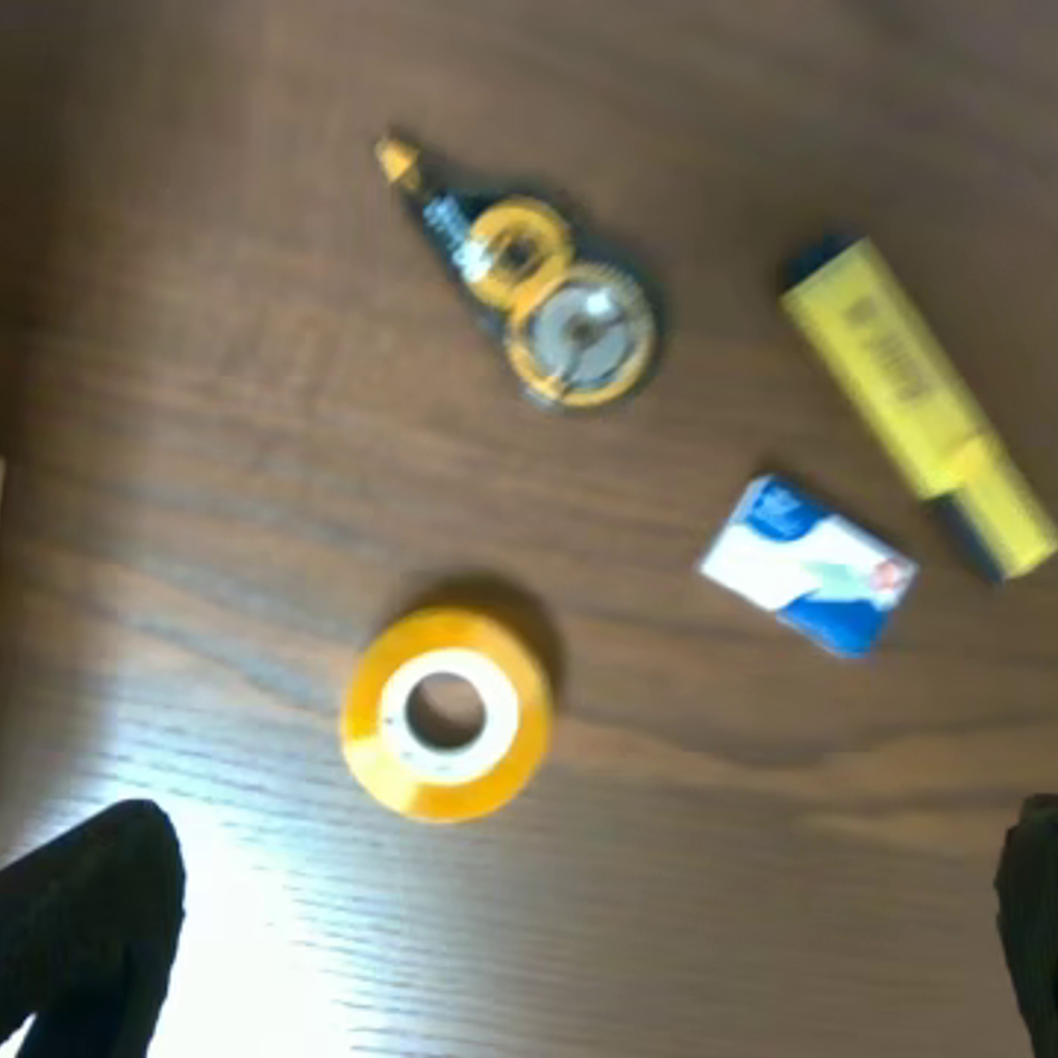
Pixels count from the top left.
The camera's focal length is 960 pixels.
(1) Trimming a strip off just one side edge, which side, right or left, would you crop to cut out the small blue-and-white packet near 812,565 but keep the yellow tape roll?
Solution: right
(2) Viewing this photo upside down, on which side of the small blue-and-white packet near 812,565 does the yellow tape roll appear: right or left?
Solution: right
